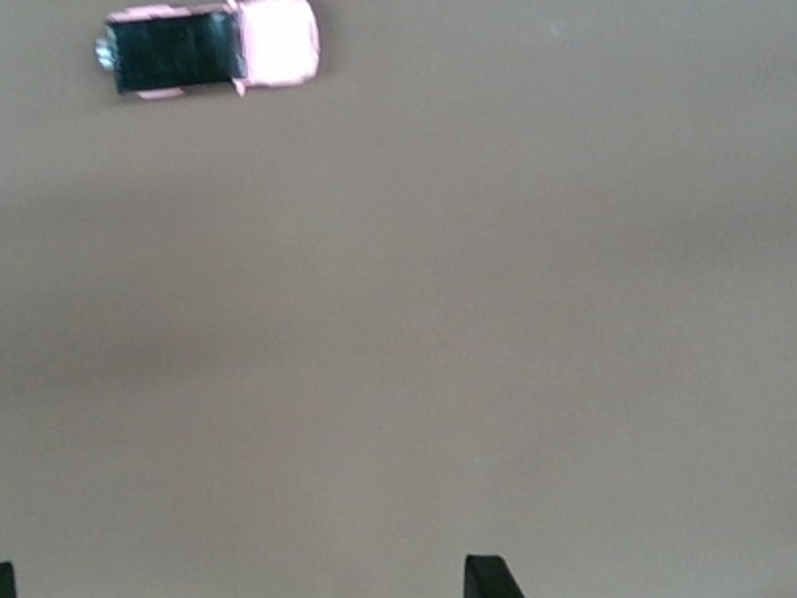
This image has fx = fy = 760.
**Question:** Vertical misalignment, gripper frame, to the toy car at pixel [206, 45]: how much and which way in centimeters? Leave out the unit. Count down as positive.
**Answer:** -18.3

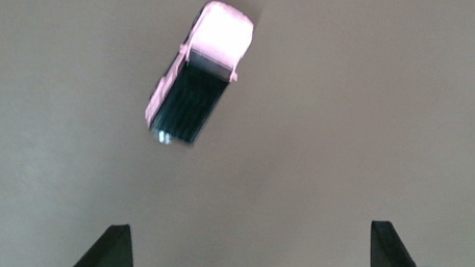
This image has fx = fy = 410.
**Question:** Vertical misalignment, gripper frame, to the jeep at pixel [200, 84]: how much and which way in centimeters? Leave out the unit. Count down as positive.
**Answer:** -4.1

